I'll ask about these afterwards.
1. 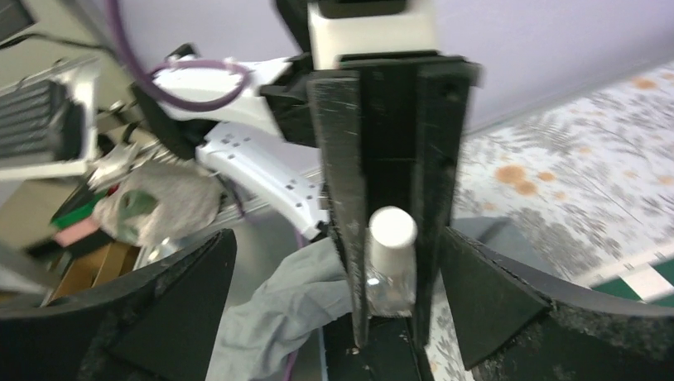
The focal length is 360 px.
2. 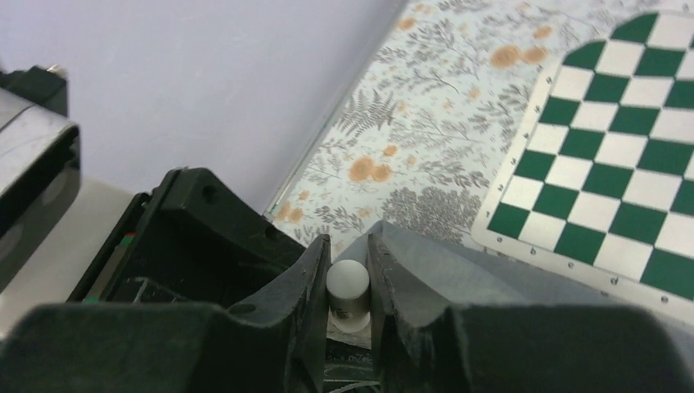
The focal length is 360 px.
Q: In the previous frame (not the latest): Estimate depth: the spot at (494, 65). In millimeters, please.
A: I'd estimate 706 millimetres.
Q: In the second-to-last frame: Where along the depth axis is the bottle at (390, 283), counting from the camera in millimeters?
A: The depth is 148 millimetres.
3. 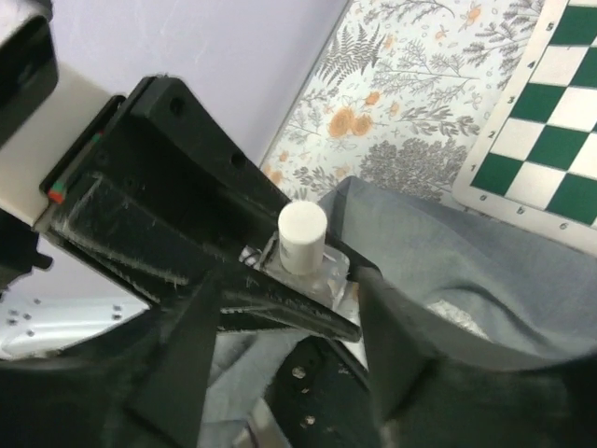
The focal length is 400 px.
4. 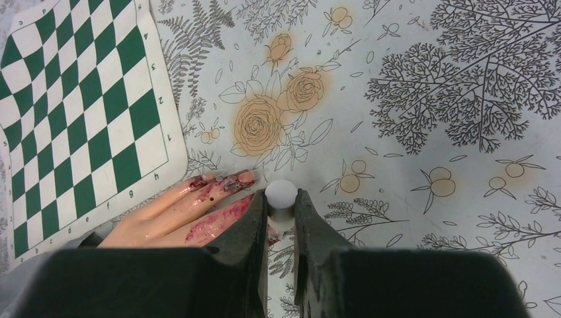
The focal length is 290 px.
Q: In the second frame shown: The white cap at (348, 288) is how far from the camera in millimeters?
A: Looks like 121 millimetres.
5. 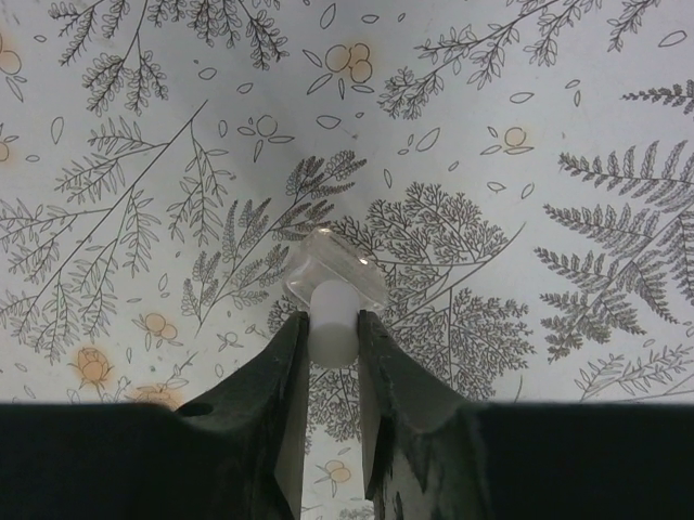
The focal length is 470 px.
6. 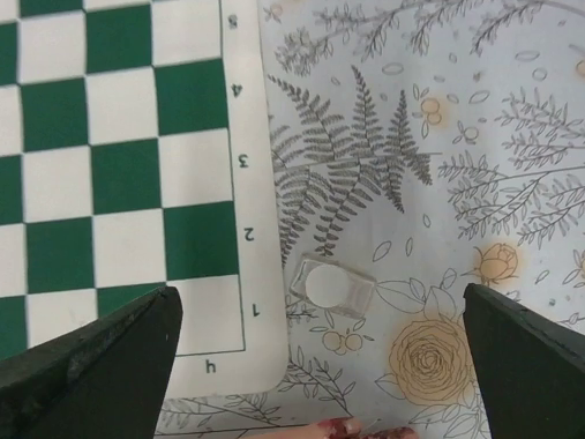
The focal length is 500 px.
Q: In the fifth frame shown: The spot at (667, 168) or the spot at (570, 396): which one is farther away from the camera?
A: Looks like the spot at (570, 396).
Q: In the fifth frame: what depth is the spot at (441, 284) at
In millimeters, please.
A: 200 millimetres or so.
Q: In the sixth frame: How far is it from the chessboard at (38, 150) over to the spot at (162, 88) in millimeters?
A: 73 millimetres
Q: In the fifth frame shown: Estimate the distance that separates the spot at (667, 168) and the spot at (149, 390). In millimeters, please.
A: About 246 millimetres, straight-line.
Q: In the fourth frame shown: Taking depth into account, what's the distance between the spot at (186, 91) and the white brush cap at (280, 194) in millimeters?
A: About 153 millimetres apart.
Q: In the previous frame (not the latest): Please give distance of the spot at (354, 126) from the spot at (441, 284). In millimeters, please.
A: Somewhere around 75 millimetres.
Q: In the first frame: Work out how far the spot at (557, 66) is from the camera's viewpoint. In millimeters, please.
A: I'd say 722 millimetres.
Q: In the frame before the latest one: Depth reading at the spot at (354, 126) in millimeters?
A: 180 millimetres or so.
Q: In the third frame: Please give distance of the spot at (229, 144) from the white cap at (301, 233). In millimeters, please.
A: I'd say 61 millimetres.
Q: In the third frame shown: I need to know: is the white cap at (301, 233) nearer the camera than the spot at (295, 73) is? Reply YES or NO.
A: YES.
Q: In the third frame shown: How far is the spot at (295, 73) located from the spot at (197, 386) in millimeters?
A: Around 698 millimetres.
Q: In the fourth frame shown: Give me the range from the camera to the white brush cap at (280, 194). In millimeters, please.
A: 133 millimetres.
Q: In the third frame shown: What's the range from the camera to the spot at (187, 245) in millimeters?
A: Roughly 151 millimetres.
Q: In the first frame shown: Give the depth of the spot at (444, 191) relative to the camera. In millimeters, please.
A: Around 162 millimetres.
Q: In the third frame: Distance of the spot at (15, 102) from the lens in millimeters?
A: The depth is 119 millimetres.
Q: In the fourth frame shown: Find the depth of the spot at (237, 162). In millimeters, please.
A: Depth: 208 millimetres.
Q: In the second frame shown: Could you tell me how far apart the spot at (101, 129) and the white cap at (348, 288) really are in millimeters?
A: It comes to 538 millimetres.
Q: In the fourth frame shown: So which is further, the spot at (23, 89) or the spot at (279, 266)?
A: The spot at (23, 89) is further.
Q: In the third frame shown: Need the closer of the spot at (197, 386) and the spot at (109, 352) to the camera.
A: The spot at (109, 352) is closer.
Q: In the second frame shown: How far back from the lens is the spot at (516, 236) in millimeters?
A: Maybe 397 millimetres.
